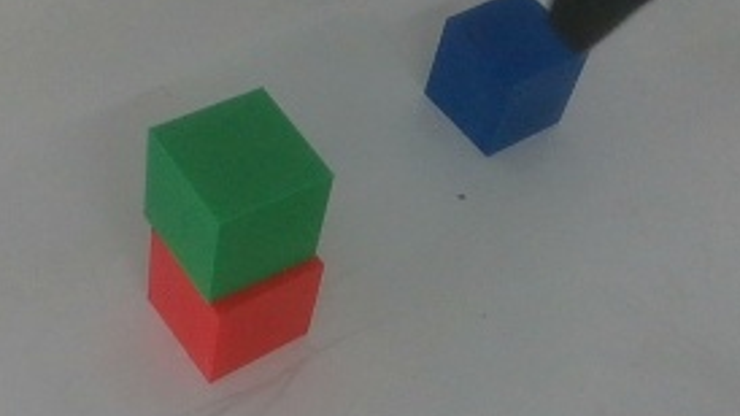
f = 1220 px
The range from the camera to the spot at pixel (63, 125) is 60.7 centimetres.
Relative to the camera, the spot at pixel (357, 239) sits at a depth of 57.9 centimetres.
The direct distance between the spot at pixel (63, 125) and the spot at pixel (357, 239) works out to 15.9 centimetres.
The real-world distance between the spot at pixel (122, 398) and the spot at pixel (203, 298) is approximately 6.8 centimetres.
